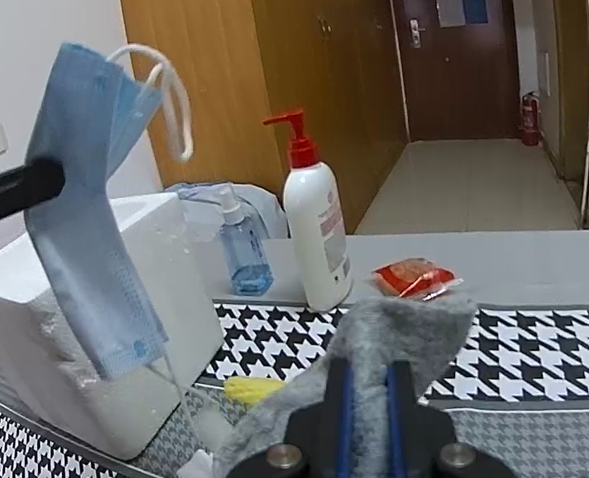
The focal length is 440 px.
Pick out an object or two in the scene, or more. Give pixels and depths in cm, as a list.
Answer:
- pale blue mask (84, 204): 19.5 cm
- grey cloth (382, 345): 11.2 cm

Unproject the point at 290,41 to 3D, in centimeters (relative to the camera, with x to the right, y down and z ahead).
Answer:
(-3.7, -78.7, 161.0)

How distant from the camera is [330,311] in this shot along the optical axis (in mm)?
441

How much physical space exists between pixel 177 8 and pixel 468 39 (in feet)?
8.937

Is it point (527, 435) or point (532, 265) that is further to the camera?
point (532, 265)

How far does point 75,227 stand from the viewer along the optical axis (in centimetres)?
19.2

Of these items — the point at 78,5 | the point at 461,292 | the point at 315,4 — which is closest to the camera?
the point at 461,292

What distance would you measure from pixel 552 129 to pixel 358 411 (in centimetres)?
320.6

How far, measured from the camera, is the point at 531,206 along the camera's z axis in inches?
85.53

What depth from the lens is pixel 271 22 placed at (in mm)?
1460

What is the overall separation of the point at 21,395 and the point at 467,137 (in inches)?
151.39

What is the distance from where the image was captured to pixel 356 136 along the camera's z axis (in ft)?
7.862

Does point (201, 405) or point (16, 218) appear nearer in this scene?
point (201, 405)

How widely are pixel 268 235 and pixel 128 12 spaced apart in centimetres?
108.7

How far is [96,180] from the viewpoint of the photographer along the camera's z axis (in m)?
0.194

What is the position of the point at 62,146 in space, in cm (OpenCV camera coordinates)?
(-10.9, -4.3, 17.7)

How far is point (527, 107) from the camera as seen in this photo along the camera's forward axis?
3.108 meters

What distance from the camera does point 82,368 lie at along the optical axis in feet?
0.888
